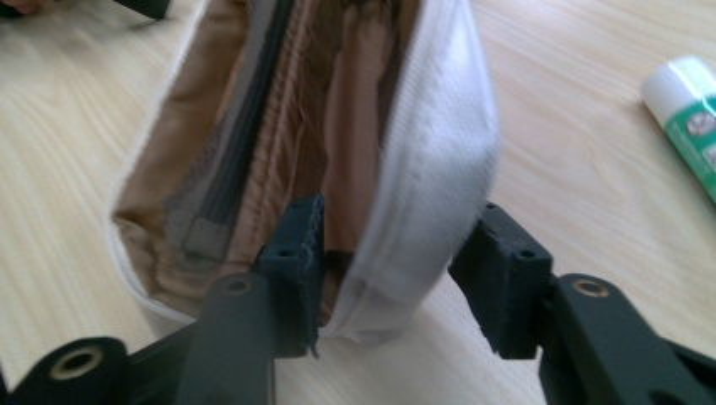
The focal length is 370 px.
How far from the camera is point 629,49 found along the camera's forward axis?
21.6 centimetres

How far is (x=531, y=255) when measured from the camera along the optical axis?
73 mm

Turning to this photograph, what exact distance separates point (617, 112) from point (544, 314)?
6.81 inches

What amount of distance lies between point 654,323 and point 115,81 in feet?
1.033

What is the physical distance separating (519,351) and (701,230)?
140mm

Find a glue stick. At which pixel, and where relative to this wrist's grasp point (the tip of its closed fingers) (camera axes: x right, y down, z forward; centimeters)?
(688, 108), offset (13.9, -4.8, 5.1)

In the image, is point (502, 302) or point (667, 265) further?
point (667, 265)

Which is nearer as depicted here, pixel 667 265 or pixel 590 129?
pixel 667 265

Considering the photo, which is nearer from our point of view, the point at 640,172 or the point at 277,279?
the point at 277,279

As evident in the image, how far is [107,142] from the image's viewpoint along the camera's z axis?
211 millimetres

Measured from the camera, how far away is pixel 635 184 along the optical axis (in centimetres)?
16.9

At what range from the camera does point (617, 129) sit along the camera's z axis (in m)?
0.187

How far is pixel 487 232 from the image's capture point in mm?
82

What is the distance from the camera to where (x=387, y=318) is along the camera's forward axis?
10.0cm

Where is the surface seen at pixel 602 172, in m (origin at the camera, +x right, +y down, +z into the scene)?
(0.117, -0.014, 0.174)

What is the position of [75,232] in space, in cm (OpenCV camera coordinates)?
(-14.1, 1.5, 18.1)

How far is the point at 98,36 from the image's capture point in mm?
267

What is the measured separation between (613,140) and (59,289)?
274mm
